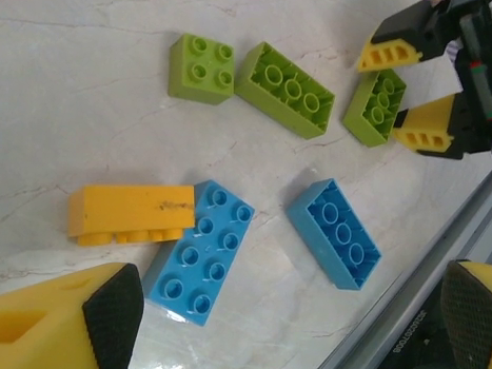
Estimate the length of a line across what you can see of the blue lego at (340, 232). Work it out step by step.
Actual span ~ 3.5 cm
Opposite edges: (312, 252), (358, 221)
Span in the image = sqrt((358 - 312)**2 + (252 - 221)**2) = 55 px
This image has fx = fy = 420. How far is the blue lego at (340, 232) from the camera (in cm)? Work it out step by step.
Distance from the camera = focal length * actual span / span in the image = 420 * 3.5 / 55 = 26.7 cm
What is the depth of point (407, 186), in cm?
34.6
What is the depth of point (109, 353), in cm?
7.7
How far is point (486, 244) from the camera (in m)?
0.40
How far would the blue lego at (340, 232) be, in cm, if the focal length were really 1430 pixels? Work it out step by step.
Distance from the camera = focal length * actual span / span in the image = 1430 * 3.5 / 55 = 91.0 cm
